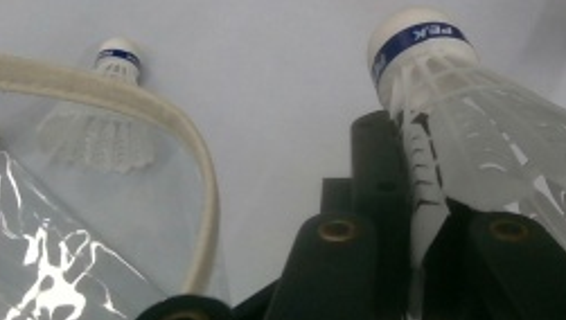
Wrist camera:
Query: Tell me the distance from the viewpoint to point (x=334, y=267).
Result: 7 centimetres
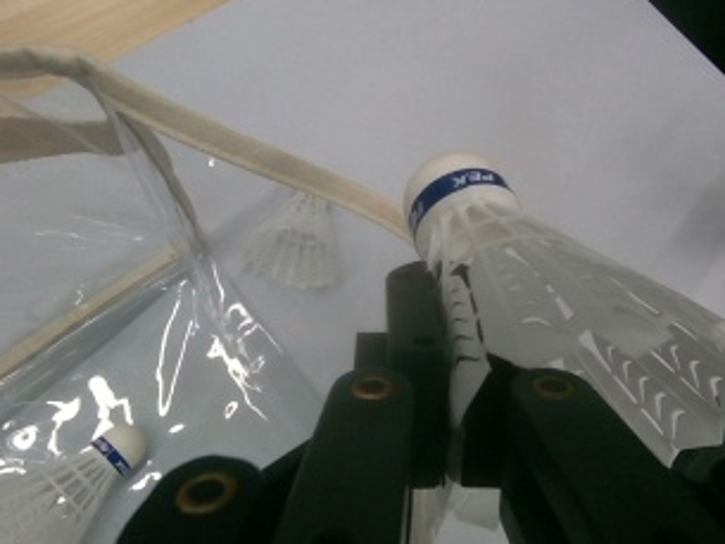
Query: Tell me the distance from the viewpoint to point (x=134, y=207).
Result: 35 centimetres
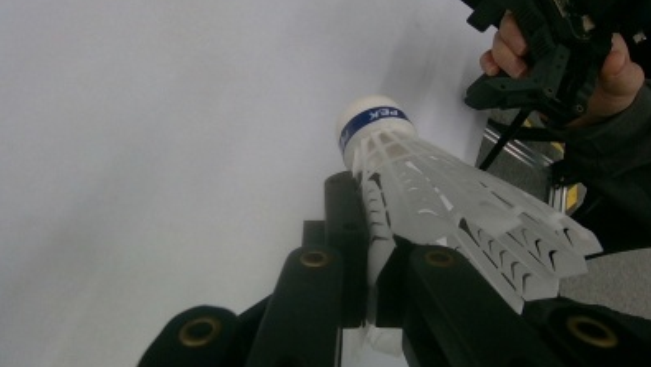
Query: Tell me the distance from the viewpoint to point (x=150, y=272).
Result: 21 centimetres
